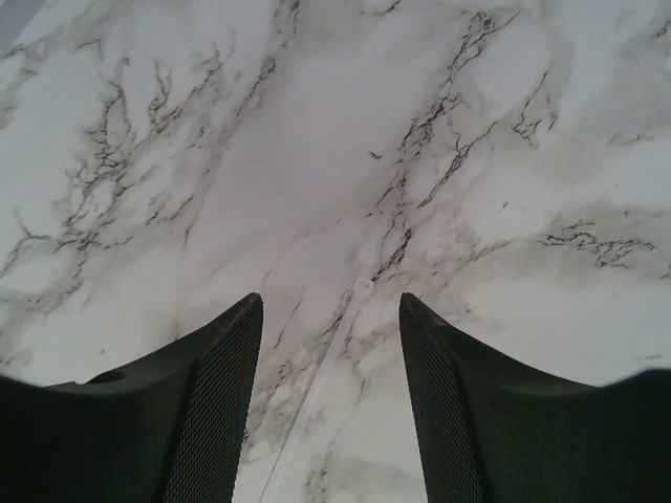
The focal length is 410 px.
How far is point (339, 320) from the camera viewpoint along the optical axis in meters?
0.189

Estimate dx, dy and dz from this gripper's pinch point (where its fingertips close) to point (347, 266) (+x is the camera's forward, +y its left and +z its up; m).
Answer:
(0.039, -0.010, 0.012)

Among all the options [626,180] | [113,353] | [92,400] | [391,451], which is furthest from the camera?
[113,353]

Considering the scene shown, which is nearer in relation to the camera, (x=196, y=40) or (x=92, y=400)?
(x=92, y=400)

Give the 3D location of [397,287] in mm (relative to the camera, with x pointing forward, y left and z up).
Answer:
(183, -27, -15)

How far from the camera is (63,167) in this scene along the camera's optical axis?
21.6 cm

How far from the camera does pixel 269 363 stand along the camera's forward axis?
19.7 cm

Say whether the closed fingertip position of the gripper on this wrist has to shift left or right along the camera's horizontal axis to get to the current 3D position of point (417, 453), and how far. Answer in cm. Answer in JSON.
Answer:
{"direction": "right", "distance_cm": 2.5}

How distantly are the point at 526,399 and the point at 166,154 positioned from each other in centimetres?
20.3

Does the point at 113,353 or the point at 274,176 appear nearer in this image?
the point at 274,176

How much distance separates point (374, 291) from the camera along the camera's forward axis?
185 mm

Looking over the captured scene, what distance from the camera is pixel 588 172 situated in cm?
16.6

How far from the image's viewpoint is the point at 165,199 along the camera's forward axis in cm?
20.5

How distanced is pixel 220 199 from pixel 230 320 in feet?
0.321

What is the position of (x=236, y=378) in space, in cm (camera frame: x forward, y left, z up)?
(9.4, 2.3, -2.9)

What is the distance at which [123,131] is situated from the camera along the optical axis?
20.8cm

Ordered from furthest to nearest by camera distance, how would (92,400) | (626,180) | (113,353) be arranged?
(113,353)
(626,180)
(92,400)

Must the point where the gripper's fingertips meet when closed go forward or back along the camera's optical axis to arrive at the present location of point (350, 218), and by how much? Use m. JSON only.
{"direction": "forward", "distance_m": 0.038}

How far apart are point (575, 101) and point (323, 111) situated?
0.106 metres

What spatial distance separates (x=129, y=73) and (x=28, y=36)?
2.59 inches

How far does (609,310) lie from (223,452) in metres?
0.159

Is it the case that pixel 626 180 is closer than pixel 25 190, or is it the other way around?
pixel 626 180

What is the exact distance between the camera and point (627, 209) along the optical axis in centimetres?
16.4

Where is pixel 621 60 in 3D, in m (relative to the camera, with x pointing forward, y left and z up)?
(0.163, -0.113, 0.077)

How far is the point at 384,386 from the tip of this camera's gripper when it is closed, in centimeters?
6.2

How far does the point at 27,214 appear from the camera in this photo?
22.2cm

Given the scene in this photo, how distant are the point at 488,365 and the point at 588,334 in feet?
0.366
